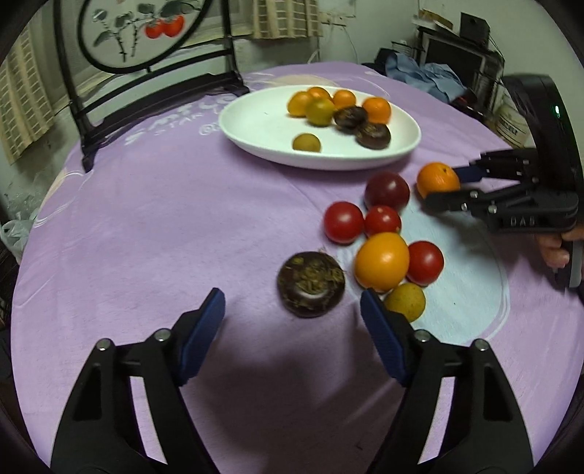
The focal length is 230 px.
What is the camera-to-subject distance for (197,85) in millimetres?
361

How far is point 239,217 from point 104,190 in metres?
0.21

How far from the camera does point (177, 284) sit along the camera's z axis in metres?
0.14

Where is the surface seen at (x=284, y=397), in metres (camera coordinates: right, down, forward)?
(-0.004, 0.091, 0.098)

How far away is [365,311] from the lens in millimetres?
104

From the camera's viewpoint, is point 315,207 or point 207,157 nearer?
point 315,207

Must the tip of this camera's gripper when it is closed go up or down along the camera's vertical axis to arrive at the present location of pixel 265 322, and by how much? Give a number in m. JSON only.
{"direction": "down", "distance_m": 0.020}

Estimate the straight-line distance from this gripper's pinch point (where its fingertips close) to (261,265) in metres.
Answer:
0.03

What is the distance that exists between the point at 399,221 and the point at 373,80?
484 millimetres

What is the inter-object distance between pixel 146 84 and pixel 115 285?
101.5 centimetres

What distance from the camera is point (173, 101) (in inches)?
14.10

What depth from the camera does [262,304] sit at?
0.14m

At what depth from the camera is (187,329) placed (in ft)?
0.24

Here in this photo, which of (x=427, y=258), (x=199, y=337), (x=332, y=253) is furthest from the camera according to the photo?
(x=332, y=253)

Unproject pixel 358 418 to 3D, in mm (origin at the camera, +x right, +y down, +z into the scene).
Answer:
(37, 103, 87)

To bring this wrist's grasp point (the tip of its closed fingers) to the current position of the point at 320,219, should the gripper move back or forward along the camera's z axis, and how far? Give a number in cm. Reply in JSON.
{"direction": "forward", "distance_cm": 4.6}

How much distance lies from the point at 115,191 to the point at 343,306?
10.91 inches

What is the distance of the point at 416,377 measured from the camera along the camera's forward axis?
0.05 meters

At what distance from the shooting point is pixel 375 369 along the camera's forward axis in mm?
106

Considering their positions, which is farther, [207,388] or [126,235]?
[126,235]

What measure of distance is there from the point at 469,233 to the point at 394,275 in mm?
121

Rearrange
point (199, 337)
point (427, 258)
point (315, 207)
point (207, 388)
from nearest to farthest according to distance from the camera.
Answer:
1. point (199, 337)
2. point (207, 388)
3. point (427, 258)
4. point (315, 207)

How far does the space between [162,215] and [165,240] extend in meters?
0.03

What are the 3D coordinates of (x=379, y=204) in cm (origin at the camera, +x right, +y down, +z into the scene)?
(6.7, -2.1, 16.3)

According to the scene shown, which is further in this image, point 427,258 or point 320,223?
point 320,223

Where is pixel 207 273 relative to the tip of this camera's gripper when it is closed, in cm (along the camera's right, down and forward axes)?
(-5.9, -0.5, 1.7)

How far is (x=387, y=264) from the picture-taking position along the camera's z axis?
0.12 metres
